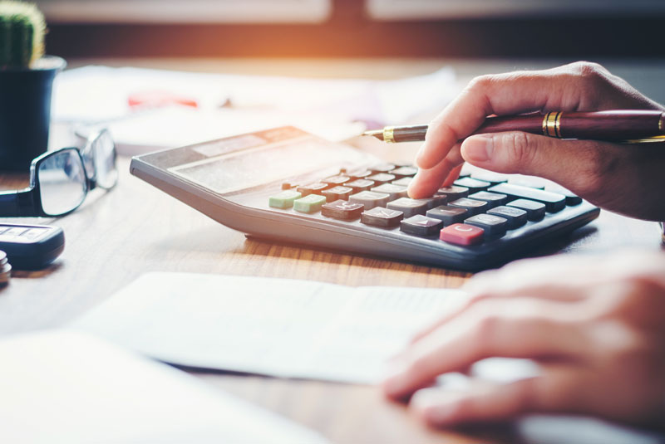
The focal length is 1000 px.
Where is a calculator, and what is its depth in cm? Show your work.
Pixel: (362, 200)
Opposite edges: (130, 167), (595, 217)
Size in the image = √((595 - 130)² + (217 - 167)²) = 468 px
Physical size ≈ 19.9 cm
Distance = focal length × physical size / size in the image = 1000 × 19.9 / 468 = 42.5 cm
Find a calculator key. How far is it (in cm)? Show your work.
Pixel: (533, 195)
Opposite edges: (490, 187), (565, 203)
Size in the image = √((565 - 490)² + (203 - 187)²) = 77 px
Physical size ≈ 3.3 cm
Distance = focal length × physical size / size in the image = 1000 × 3.3 / 77 = 42.9 cm
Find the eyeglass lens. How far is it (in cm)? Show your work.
Pixel: (61, 182)
Opposite edges: (56, 215), (66, 149)
Size in the image = √((66 - 56)² + (215 - 149)²) = 67 px
Physical size ≈ 3.2 cm
Distance = focal length × physical size / size in the image = 1000 × 3.2 / 67 = 47.8 cm
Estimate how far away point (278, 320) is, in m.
0.339
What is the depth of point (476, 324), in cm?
29.9
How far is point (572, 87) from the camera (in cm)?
43.1
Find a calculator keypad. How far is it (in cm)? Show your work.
Pixel: (428, 216)
Opposite edges: (271, 196), (578, 203)
Size in the image = √((578 - 271)² + (203 - 196)²) = 307 px
Physical size ≈ 12.8 cm
Distance = focal length × physical size / size in the image = 1000 × 12.8 / 307 = 41.7 cm
